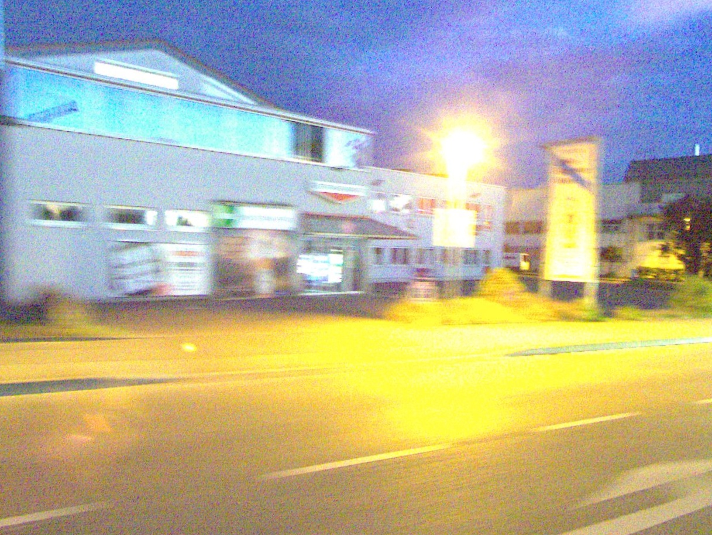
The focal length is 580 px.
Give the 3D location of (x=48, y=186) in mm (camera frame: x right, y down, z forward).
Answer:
(-9231, -2363, 16426)

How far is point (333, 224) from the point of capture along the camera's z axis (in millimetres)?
24322

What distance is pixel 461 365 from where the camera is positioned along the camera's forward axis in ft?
32.2

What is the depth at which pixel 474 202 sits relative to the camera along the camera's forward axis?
4181cm

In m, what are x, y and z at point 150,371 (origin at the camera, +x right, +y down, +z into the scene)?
(-2.78, 1.36, 7.51)

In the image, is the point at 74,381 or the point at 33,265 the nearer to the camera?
the point at 74,381

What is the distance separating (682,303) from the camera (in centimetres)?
2104

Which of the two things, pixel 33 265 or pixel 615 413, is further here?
pixel 33 265

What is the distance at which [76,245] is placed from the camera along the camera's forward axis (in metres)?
17.1

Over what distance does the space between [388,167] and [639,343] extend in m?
23.4

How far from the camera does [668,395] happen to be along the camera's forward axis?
8.22 m

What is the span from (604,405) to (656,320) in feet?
40.7

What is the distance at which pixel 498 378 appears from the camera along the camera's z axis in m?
8.88

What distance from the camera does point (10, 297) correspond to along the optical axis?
1576 cm

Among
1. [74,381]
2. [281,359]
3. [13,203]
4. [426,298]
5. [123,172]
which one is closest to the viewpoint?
[74,381]

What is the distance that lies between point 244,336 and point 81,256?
368 inches

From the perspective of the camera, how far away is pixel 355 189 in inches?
993

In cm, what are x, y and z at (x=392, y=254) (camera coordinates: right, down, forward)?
(215, -79, 3596)

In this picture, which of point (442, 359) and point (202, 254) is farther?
point (202, 254)

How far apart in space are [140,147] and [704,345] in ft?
55.1

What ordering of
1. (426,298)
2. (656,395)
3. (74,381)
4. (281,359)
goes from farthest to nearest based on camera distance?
1. (426,298)
2. (281,359)
3. (656,395)
4. (74,381)

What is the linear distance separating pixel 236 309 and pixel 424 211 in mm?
22034

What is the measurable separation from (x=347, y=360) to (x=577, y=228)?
1165 centimetres
